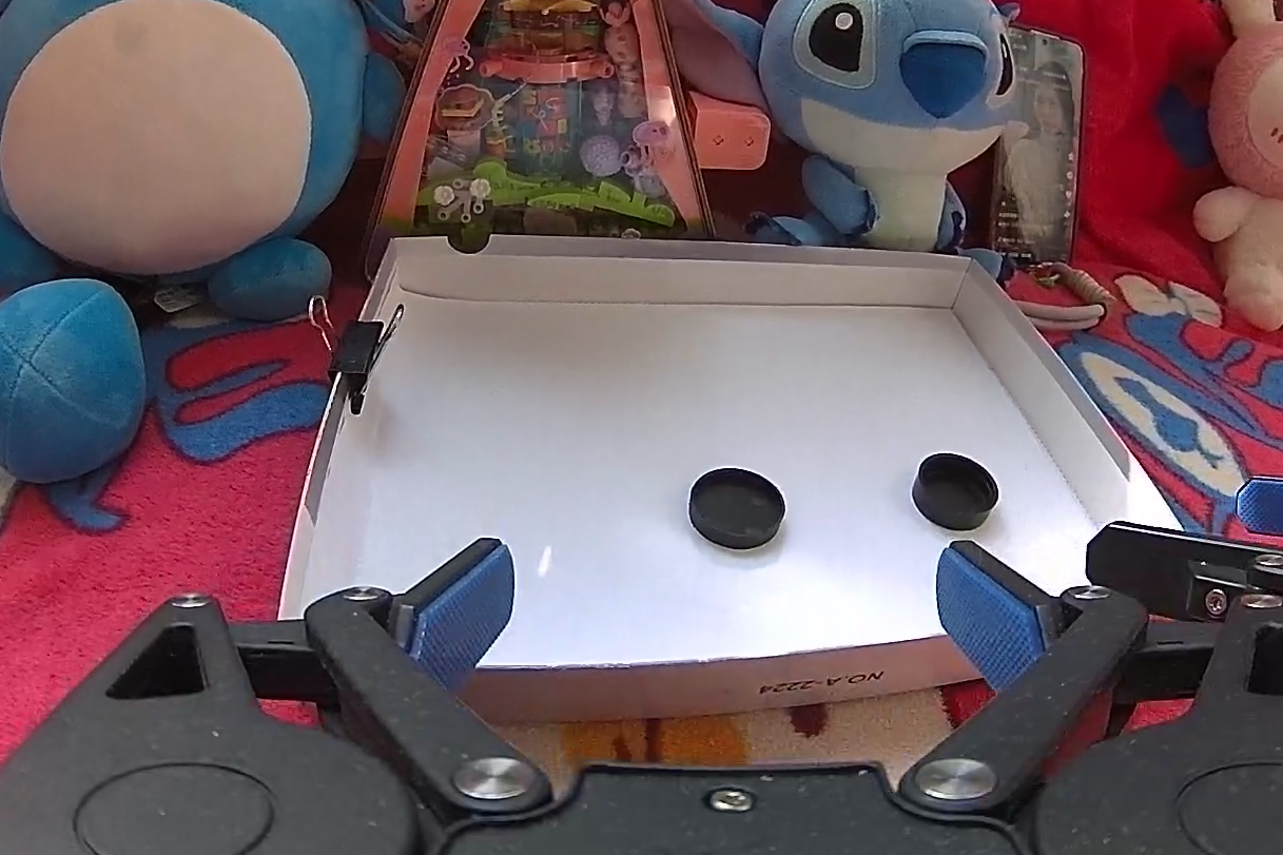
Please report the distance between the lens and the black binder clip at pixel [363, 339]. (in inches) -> I'd estimate 10.8in.
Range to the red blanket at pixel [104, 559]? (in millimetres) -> 202mm from the camera.
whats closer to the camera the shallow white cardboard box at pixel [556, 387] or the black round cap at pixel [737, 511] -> Looks like the black round cap.
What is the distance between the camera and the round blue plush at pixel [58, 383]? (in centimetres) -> Its depth is about 20.2cm.
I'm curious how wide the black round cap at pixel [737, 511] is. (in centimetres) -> Approximately 3.4cm.
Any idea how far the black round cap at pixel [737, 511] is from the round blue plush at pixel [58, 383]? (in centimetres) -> They're about 25.5cm apart.
